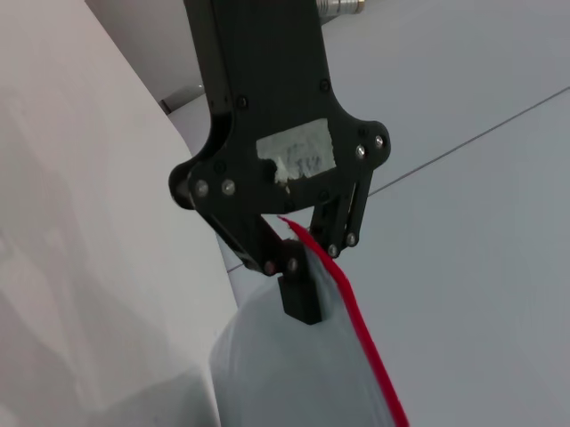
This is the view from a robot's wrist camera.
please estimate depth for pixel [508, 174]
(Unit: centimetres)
Approximately 58.5 centimetres
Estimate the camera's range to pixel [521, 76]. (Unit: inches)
Approximately 25.6 inches
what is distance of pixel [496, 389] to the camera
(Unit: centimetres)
Approximately 47.5 centimetres
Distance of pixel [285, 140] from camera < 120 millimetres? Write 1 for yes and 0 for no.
0
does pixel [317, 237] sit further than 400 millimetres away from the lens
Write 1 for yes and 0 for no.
0
